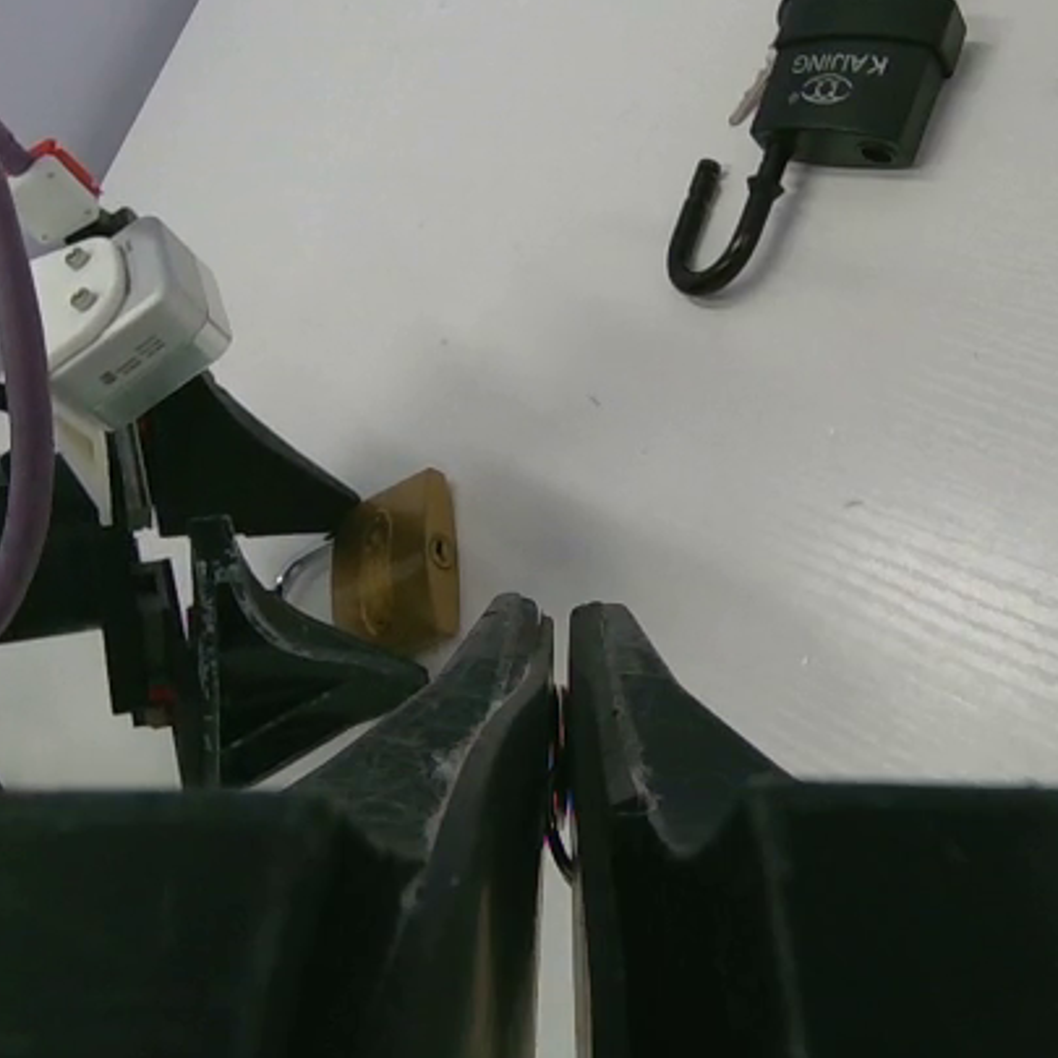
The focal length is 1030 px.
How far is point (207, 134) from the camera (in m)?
0.627
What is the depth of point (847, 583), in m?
0.288
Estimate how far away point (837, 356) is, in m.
0.314
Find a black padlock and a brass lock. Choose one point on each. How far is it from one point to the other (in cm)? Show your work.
Black padlock: at (865, 40), depth ≈ 31.2 cm
Brass lock: at (395, 542), depth ≈ 38.1 cm
Gap across the image ≈ 22.1 cm
Depth gap = 38.1 - 31.2 = 6.9 cm
Distance = √(gap across the image² + depth gap²) = √(22.1² + 6.9²) = 23.2 cm
